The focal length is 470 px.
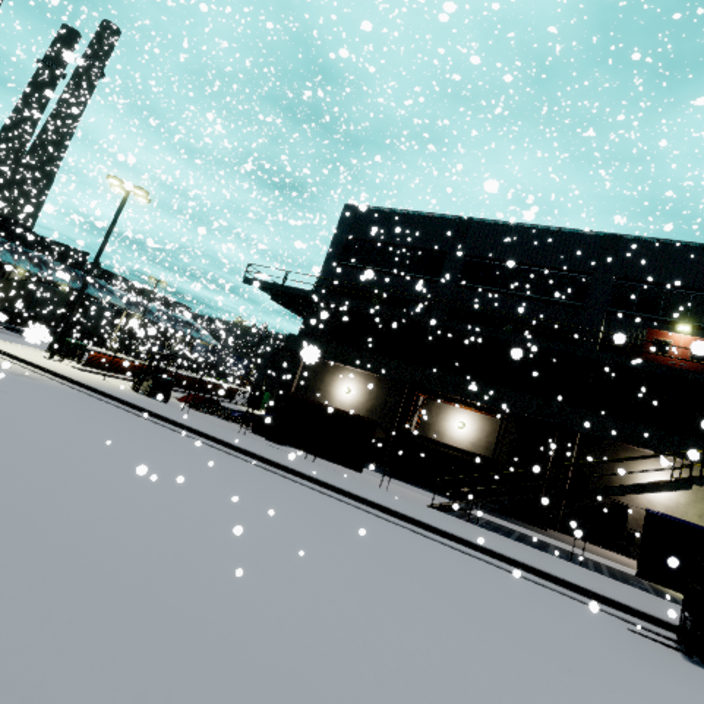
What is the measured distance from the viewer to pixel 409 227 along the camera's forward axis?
28.5 metres

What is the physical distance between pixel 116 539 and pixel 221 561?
141 centimetres

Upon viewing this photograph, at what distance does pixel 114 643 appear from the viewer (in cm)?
449

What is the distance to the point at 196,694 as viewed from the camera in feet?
13.6

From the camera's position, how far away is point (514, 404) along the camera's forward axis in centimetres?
2224

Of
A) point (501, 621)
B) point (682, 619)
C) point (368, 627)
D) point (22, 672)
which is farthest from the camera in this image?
point (682, 619)

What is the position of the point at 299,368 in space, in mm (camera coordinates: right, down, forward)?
(-3100, 901, 29171)

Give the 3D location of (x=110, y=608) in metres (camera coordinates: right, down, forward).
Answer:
(-2.35, 2.50, 5.01)

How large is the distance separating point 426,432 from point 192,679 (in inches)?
849

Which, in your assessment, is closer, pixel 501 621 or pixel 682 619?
pixel 501 621

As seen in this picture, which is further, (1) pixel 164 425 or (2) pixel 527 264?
(2) pixel 527 264

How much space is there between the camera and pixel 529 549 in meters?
13.8

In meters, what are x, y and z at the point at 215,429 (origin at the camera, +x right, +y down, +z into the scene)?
(-5.08, 2.88, 18.52)

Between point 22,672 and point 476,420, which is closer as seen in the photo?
point 22,672

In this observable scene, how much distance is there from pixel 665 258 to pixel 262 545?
922 inches

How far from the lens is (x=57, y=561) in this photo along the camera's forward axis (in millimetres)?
5655

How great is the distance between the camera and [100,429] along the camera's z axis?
1338cm

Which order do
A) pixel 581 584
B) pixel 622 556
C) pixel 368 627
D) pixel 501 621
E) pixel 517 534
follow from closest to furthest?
pixel 368 627
pixel 501 621
pixel 581 584
pixel 517 534
pixel 622 556

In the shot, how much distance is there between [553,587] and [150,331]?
35.1 ft

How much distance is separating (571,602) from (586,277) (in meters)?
17.7

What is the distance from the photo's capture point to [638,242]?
2271 cm

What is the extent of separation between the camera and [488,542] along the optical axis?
42.6 feet

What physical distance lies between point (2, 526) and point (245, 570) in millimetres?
2973
